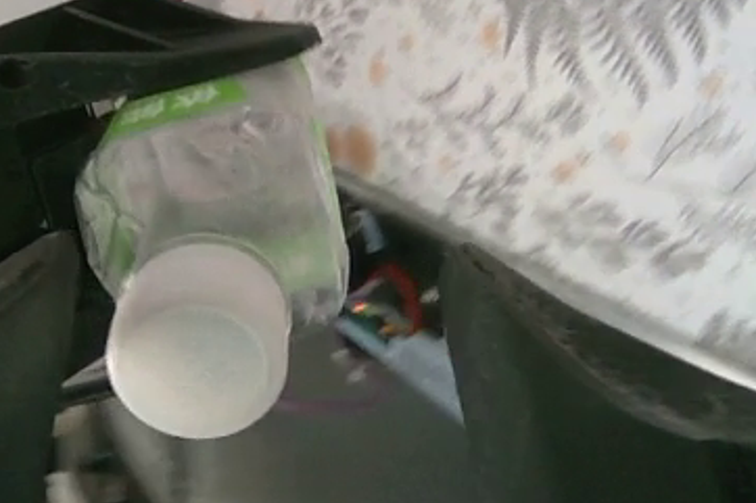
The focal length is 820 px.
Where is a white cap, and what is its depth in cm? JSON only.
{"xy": [201, 330], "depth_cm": 13.9}
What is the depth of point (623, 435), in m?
0.073
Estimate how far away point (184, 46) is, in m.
0.225
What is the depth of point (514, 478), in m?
0.105
